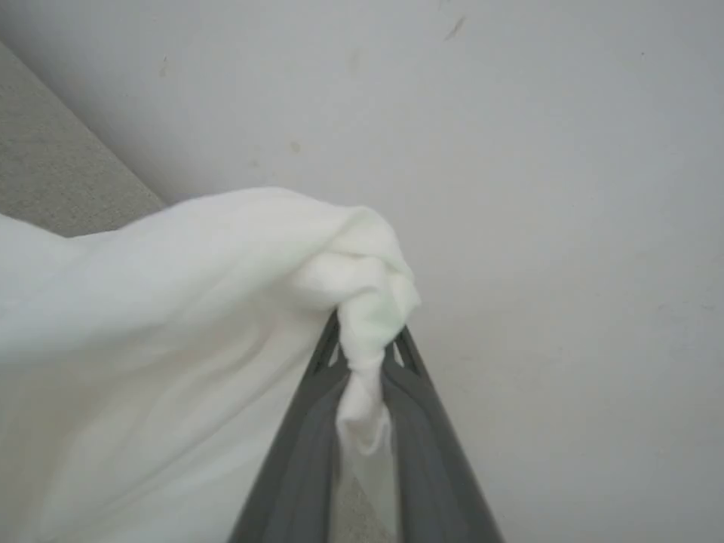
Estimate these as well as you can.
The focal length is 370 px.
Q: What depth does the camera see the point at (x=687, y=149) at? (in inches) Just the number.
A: 8.9
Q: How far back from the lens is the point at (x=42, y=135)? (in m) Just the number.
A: 0.235
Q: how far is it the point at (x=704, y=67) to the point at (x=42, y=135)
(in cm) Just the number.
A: 39.5
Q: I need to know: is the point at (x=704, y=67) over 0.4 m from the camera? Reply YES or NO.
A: NO.
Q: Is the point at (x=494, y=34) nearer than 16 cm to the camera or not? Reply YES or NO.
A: NO.
